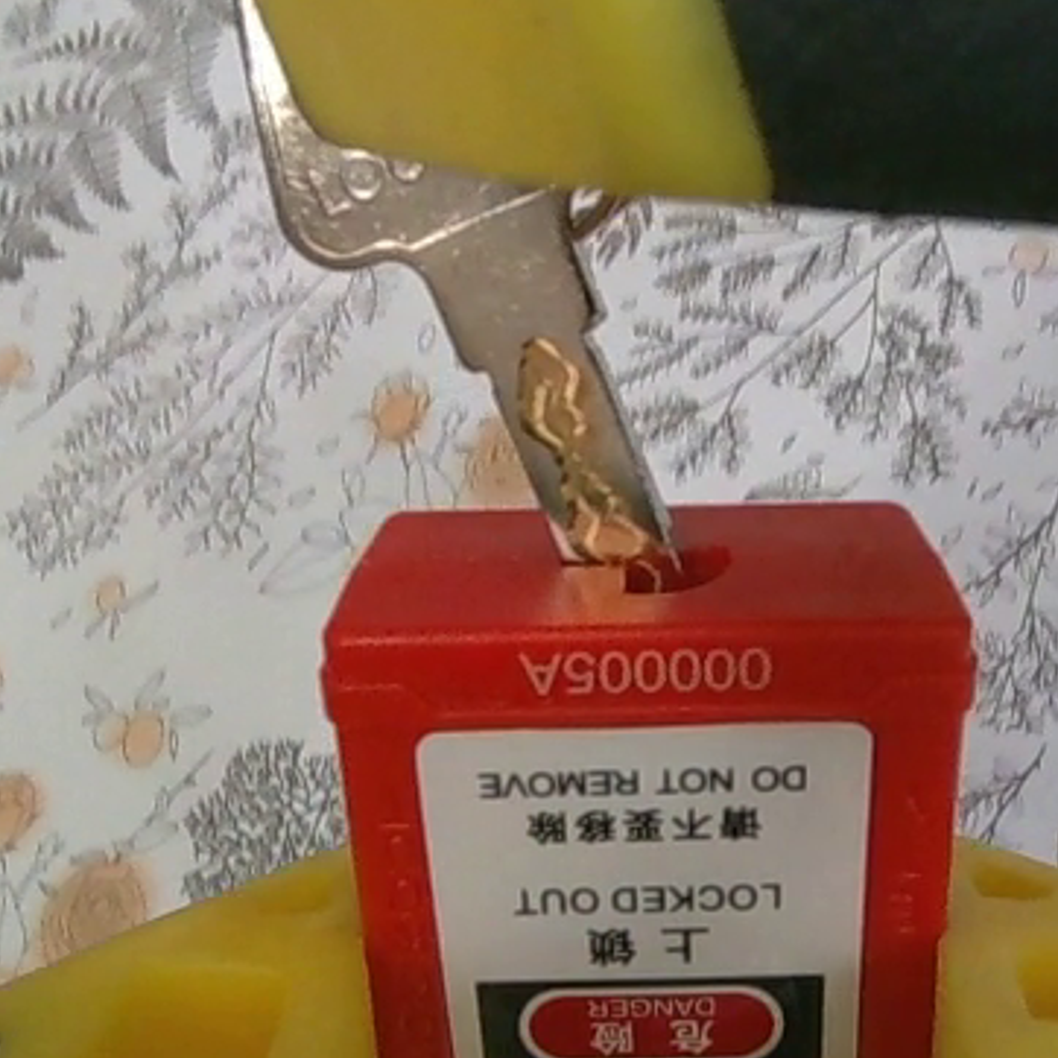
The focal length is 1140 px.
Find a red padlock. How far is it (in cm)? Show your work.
Pixel: (656, 819)
Endpoints: (352, 840), (951, 840)
Span in the image = 951 − 352 = 599 px
Real span ≈ 3.6 cm
Distance = focal length × real span ÷ span in the image = 1140 × 3.6 ÷ 599 = 6.9 cm
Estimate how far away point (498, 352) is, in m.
0.067
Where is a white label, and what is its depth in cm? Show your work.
Pixel: (650, 892)
Endpoints: (436, 918), (863, 911)
Span in the image = √((863 − 436)² + (918 − 911)²) = 427 px
Real span ≈ 2.6 cm
Distance = focal length × real span ÷ span in the image = 1140 × 2.6 ÷ 427 = 6.9 cm
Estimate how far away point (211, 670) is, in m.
0.284
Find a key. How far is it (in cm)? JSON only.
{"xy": [492, 249], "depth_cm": 6.6}
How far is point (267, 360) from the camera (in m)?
0.322
